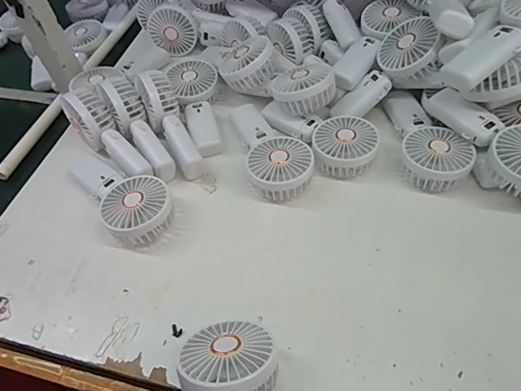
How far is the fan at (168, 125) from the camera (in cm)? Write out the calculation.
Endpoints: (146, 71), (192, 180)
Actual span ≈ 16.9 cm
Span in pixels = √((192 - 146)² + (180 - 71)²) = 118 px
Focal length ≈ 400 px
Distance = focal length × actual span / span in pixels = 400 × 16.9 / 118 = 57.3 cm
